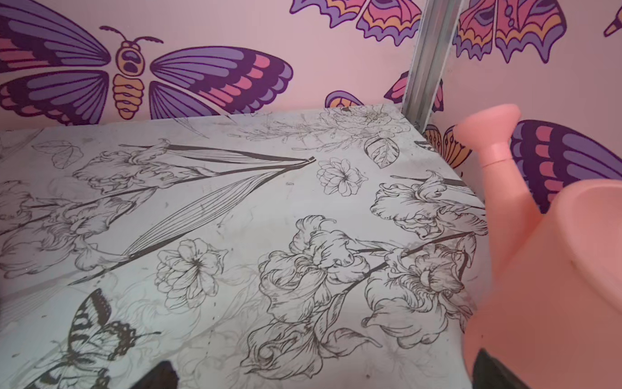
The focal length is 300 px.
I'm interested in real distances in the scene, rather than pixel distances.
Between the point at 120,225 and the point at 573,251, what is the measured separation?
12.71 inches

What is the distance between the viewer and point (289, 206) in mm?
308

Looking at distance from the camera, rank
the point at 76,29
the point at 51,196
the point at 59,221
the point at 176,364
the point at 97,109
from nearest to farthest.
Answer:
the point at 176,364 → the point at 59,221 → the point at 51,196 → the point at 76,29 → the point at 97,109

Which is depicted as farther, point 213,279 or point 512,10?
point 512,10

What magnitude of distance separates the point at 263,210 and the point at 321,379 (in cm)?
15.6

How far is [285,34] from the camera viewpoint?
401 millimetres

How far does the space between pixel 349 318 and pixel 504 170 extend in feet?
0.47

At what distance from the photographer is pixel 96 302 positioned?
0.23 metres

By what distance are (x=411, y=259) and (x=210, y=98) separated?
0.33 metres

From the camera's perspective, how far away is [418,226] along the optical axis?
0.961 ft

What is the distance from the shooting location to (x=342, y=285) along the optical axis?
9.57 inches

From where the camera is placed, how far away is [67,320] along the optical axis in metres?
0.22

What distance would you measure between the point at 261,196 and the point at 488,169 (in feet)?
0.68

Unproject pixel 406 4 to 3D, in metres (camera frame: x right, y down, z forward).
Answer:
(0.130, -0.237, 0.413)

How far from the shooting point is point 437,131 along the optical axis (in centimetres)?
47.2

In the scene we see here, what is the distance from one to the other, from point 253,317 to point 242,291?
23 mm

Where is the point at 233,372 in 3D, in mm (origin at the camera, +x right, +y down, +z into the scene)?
(-49, 106, 194)

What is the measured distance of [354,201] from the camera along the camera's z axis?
1.036ft

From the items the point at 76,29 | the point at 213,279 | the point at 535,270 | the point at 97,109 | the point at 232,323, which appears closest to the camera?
the point at 535,270

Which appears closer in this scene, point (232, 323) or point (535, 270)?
point (535, 270)

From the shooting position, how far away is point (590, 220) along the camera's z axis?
5.13 inches

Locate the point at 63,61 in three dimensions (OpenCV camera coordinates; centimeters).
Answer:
(-28.1, -14.1, 36.8)

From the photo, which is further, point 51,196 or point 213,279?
point 51,196
